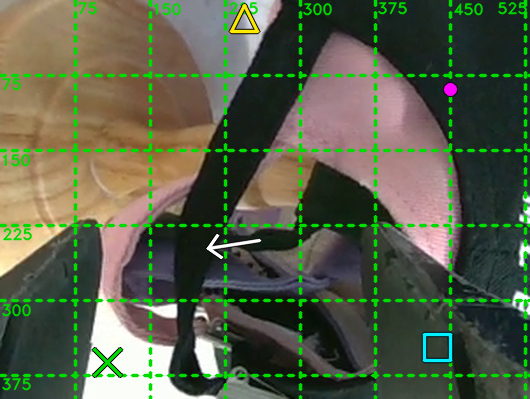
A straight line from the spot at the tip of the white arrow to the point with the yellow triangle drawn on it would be 28 centimetres long.
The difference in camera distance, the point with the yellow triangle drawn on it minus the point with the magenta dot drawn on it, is 26 centimetres.
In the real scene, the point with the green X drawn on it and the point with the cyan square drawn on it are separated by 28 centimetres, point to point.
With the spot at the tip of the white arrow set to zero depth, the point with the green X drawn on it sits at 19 centimetres.
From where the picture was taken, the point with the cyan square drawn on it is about 10 centimetres away.
